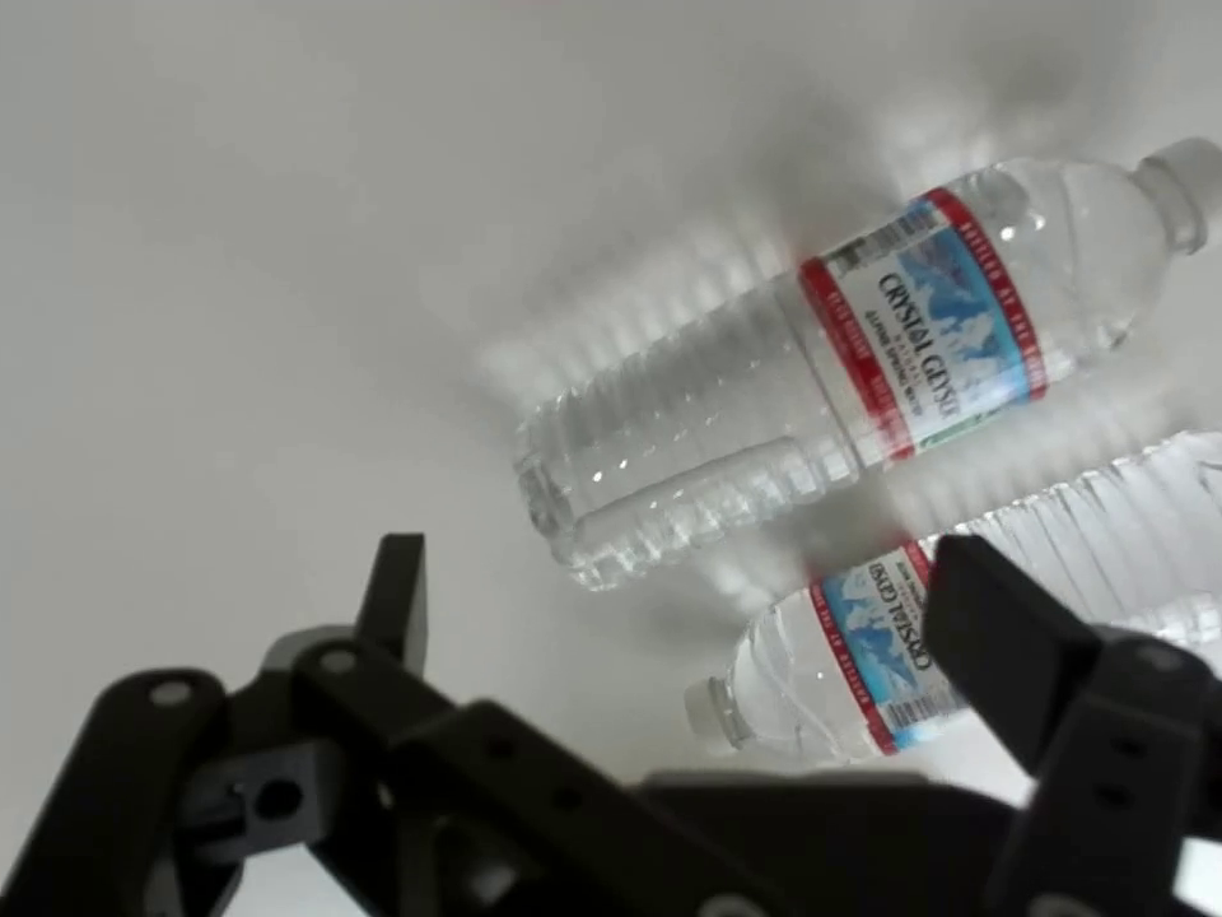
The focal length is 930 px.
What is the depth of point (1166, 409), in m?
0.31
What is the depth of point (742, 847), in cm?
8.7
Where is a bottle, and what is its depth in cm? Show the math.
Position in the image: (927, 326)
Opposite edges: (839, 247), (931, 446)
Span in the image = sqrt((931 - 839)^2 + (446 - 247)^2) = 219 px
Real span ≈ 5.8 cm
Depth = focal length * real span / span in the image = 930 * 5.8 / 219 = 24.6 cm
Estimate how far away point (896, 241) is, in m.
0.24
